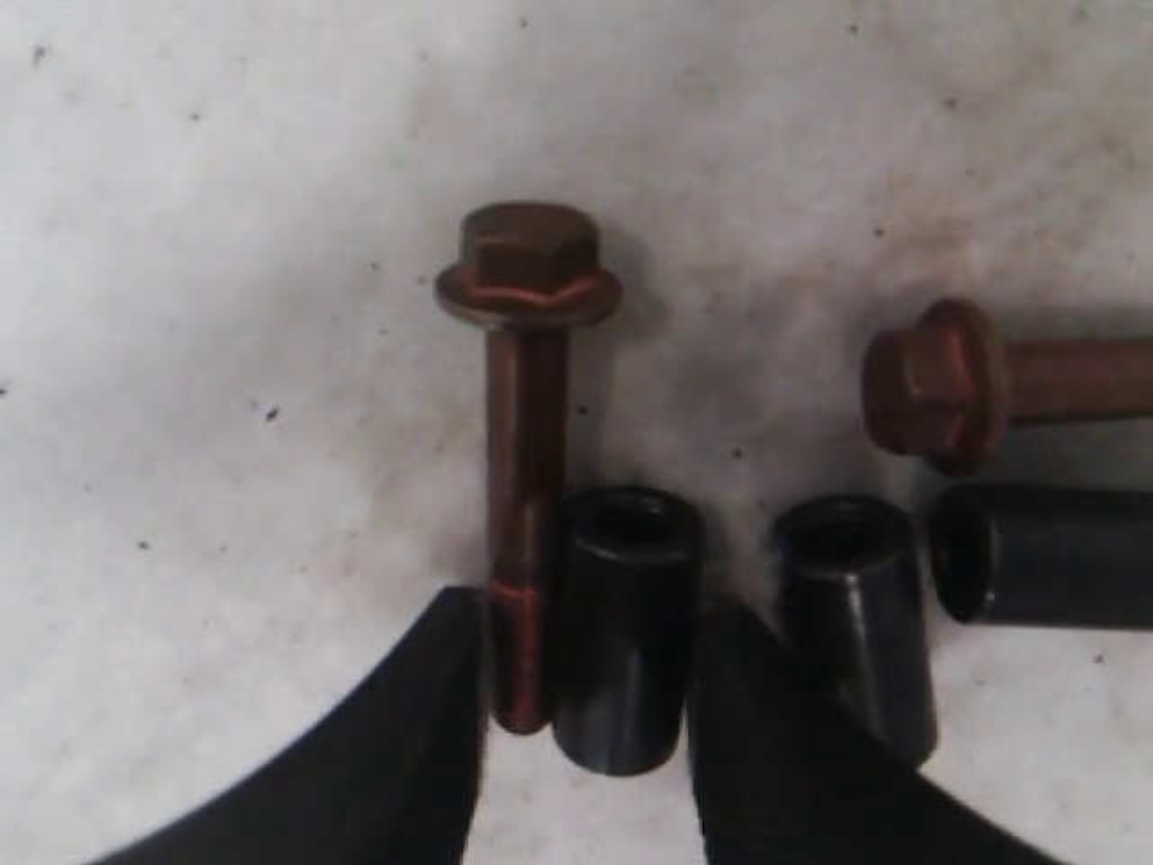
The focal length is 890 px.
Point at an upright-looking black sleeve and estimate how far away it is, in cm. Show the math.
Pixel: (626, 624)
Endpoints: (619, 776), (635, 486)
Size in pixels = sqrt((635 - 619)^2 + (776 - 486)^2) = 290 px
Actual size ≈ 3.7 cm
Distance = focal length * actual size / size in pixels = 890 * 3.7 / 290 = 11.4 cm
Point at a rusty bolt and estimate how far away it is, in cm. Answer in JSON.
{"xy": [525, 453], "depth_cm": 10.5}
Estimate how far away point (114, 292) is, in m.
0.11
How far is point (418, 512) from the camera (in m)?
0.12
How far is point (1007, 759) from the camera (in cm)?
13.7
